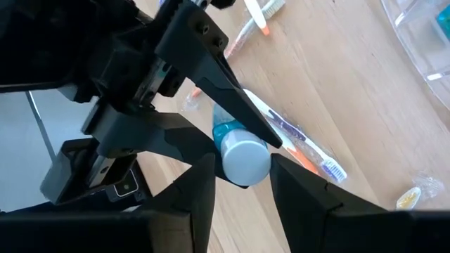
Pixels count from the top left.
[request] How much space is there between your fingertips and the white cap located at (x=245, y=163)? Answer in centimeters. Leave out the unit.
[reply] 0.2
